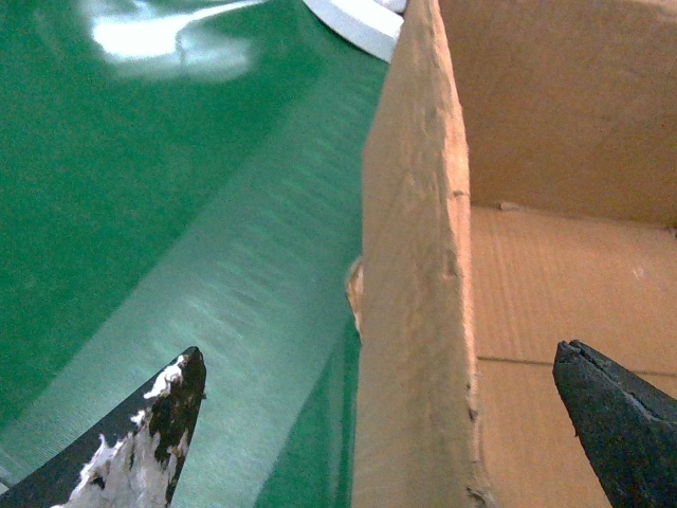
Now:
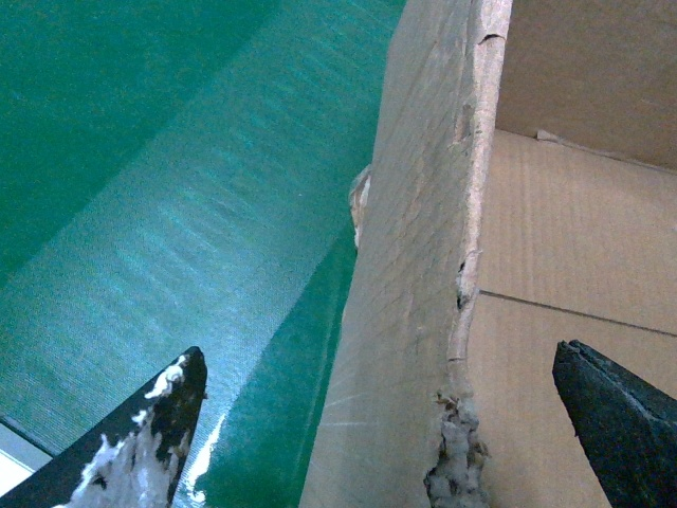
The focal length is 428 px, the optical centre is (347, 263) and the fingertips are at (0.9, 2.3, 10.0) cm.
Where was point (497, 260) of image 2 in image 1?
[485, 327]
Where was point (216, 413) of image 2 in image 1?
[251, 493]
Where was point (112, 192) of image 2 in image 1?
[146, 289]
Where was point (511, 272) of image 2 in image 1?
[499, 335]
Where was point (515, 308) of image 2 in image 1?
[508, 368]
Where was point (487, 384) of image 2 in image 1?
[495, 444]
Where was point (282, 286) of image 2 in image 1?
[304, 365]
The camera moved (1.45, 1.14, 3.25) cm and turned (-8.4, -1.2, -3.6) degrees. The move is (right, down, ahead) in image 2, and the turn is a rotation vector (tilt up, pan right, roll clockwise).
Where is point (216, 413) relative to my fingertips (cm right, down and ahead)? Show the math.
Same point in image 1: (251, 493)
Lens distortion: small
With the camera's turn undone = (251, 493) rotated by (8.4, 1.2, 3.6) degrees = (255, 411)
Disparity in x = 255 - 216 = 39 px
Pixels from centre = 255 - 347 = -92 px
Depth = (focal length × move right - pixels from centre × move ahead) / disparity = (428 × 1.45 - (-92) × 3.25) / 39 = (620.6 - (-299)) / 39 = 919.6 / 39 = 23.6 cm
Right of the camera = (x - centre x) × depth / focal length = (216 - 347) × 23.6 / 428 = -7.2 cm
Down from the camera = (y - centre y) × depth / focal length = (413 - 263) × 23.6 / 428 = 8.3 cm
From the fingertips = (right, down, depth) - fingertips = (-7.2, 8.3, 23.6) - (0.9, 2.3, 10.0) = (-8.1, 6.0, 13.6) cm
If I closed now, would that point be between the fingertips? no
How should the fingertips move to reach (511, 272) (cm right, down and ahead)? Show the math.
Same point in image 1: (499, 335)
Lens distortion: small
With the camera's turn undone = (499, 335) rotated by (8.4, 1.2, 3.6) degrees = (504, 281)
Disparity in y = 281 - 272 = 9 px, too small to triangulate
Depth ≈ 28.6 cm
Right of the camera = (x - centre x) × depth / focal length = (511 - 347) × 28.6 / 428 = 11.0 cm
Down from the camera = (y - centre y) × depth / focal length = (272 - 263) × 28.6 / 428 = 0.6 cm
From the fingertips = (right, down, depth) - fingertips = (11.0, 0.6, 28.6) - (0.9, 2.3, 10.0) = (10.1, -1.7, 18.6) cm
If I closed now, would that point be between the fingertips? no
